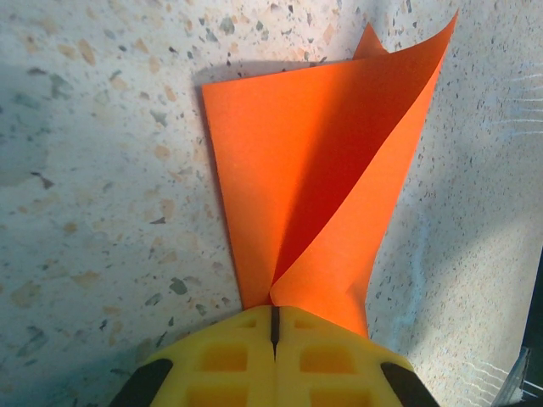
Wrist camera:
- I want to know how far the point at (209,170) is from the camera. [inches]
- That's 2.9 in.
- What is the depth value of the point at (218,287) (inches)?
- It's about 3.2 in away.
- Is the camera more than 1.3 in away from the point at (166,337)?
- yep
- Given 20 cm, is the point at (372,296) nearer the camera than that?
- yep
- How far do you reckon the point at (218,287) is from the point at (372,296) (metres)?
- Close to 0.082 m.
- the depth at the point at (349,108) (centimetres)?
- I'd estimate 9.5 cm.
